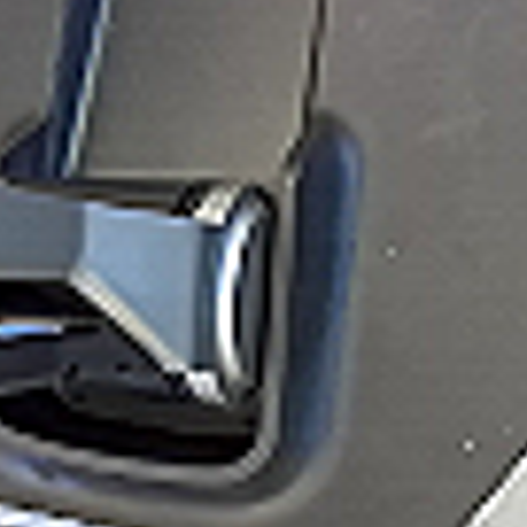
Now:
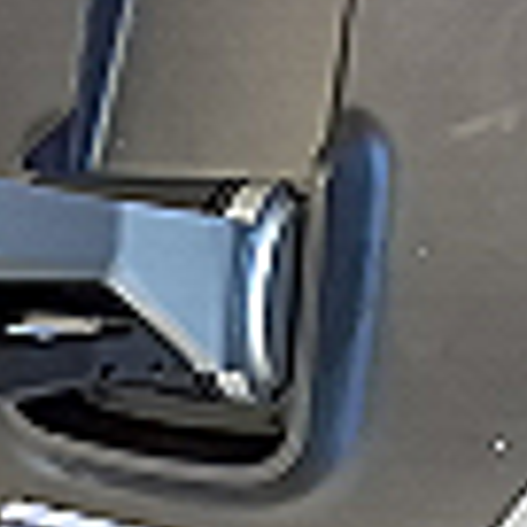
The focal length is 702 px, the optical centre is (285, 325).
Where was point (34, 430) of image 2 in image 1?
[4, 430]
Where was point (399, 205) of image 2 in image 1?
[367, 207]
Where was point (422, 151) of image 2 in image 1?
[390, 154]
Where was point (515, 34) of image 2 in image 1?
[480, 39]
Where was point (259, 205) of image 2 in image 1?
[228, 206]
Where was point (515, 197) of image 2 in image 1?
[481, 199]
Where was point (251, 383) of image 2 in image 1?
[221, 383]
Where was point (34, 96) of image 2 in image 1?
[10, 102]
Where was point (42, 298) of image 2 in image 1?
[10, 300]
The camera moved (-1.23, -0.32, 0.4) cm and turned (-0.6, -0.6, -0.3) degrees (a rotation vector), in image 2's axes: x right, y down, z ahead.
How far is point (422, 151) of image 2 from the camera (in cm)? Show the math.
In image 1: (390, 154)
Lens distortion: small
With the camera's turn undone = (390, 154) rotated by (0.6, 0.6, 0.3) degrees = (399, 146)
Shift in x = 399 - 422 = -23 px
Pixels from centre = 399 - 285 = 114 px
Depth = (focal length * move right - pixels from centre * move ahead) / shift = (702 * (-1.23) - 114 * 0.4) / (-23) = (-863.46 - 45.6) / (-23) = -909.06 / (-23) = 39.5 cm
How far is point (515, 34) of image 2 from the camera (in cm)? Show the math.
In image 1: (480, 39)
Lens distortion: small
With the camera's turn undone = (480, 39) rotated by (0.6, 0.6, 0.3) degrees = (490, 31)
Shift in x = 490 - 515 = -25 px
Pixels from centre = 490 - 285 = 205 px
Depth = (focal length * move right - pixels from centre * move ahead) / shift = (702 * (-1.23) - 205 * 0.4) / (-25) = (-863.46 - 82) / (-25) = -945.46 / (-25) = 37.8 cm
